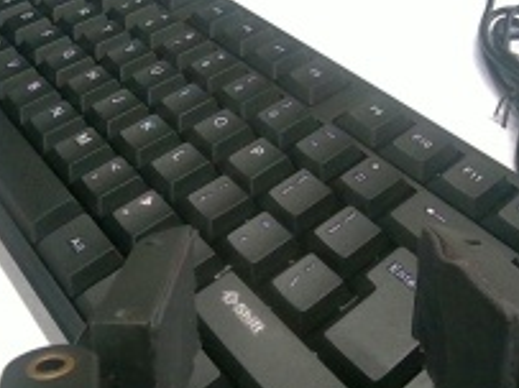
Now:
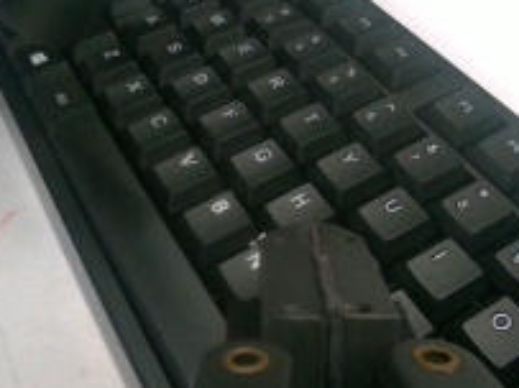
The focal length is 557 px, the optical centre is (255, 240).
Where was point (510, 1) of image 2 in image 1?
out of view
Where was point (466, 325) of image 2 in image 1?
[204, 129]
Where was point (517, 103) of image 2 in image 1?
[281, 22]
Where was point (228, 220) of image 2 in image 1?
[42, 93]
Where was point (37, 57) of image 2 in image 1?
out of view
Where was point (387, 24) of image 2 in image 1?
out of view
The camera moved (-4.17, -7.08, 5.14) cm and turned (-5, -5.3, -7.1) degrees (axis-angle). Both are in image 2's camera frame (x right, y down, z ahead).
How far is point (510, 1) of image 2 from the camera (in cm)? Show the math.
Match in image 1: out of view, so can't triangulate
Depth ≈ 22.3 cm
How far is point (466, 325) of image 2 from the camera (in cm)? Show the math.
Match in image 1: (204, 129)
Lens distortion: small
With the camera's turn undone = (204, 129) rotated by (5, 5.3, 7.1) degrees = (272, 76)
Shift in y = 76 - 325 = -249 px
Pixels from centre = 76 - 240 = -164 px
Depth = (focal length * move down - pixels from centre * move ahead) / shift = (557 * (-7.08) - (-164) * 5.14) / (-249) = (-3943.56 - (-842.96)) / (-249) = -3100.6 / (-249) = 12.5 cm
